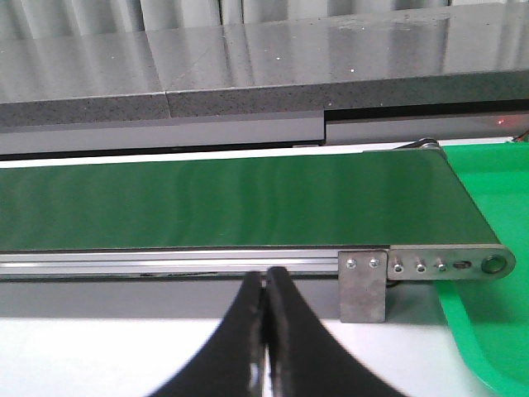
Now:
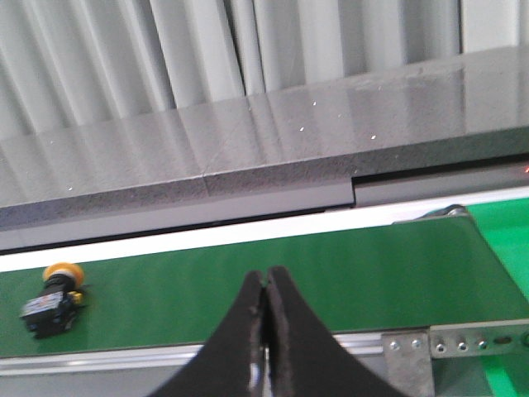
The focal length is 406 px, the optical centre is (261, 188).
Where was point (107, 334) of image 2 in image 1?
[40, 237]
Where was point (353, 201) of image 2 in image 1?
[323, 138]
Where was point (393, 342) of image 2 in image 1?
[350, 260]
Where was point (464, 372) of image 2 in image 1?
[416, 299]
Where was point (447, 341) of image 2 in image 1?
[406, 262]
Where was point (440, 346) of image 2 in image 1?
[398, 267]
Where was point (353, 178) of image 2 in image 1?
[326, 111]
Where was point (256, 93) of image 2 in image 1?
[233, 23]
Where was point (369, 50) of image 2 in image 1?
out of view
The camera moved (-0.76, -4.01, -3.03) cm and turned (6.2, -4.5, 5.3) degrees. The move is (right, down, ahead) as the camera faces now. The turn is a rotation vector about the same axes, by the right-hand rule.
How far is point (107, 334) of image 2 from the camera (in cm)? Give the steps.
Same point in image 1: (40, 237)
Lens distortion: small
Corrected for the turn = (40, 237) rotated by (-6.2, 4.5, -5.3) degrees = (83, 298)
Disparity in y = 298 − 334 = -36 px
Pixels from centre = 298 − 188 = 110 px
Depth = (focal length × move down − pixels from centre × move ahead) / disparity = (406 × (-4.01) − 110 × (-3.03)) / (-36) = (-1628.06 − (-333.3)) / (-36) = -1294.76 / (-36) = 36.0 cm
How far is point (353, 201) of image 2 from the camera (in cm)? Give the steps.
Same point in image 1: (323, 138)
Lens distortion: small
Corrected for the turn = (323, 138) rotated by (-6.2, 4.5, -5.3) degrees = (353, 175)
Disparity in y = 175 − 201 = -26 px
Pixels from centre = 175 − 188 = -13 px
Depth = (focal length × move down − pixels from centre × move ahead) / disparity = (406 × (-4.01) − (-13) × (-3.03)) / (-26) = (-1628.06 − 39.39) / (-26) = -1667.45 / (-26) = 64.1 cm
